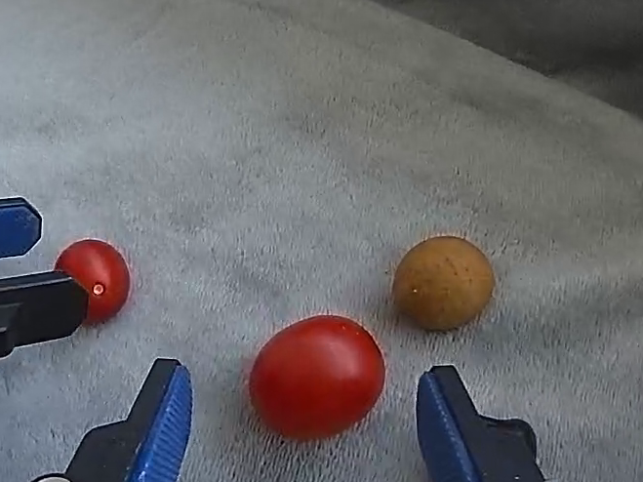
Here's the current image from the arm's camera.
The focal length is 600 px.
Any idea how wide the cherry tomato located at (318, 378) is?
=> 0.033 m
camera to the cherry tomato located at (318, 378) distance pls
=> 0.136 m
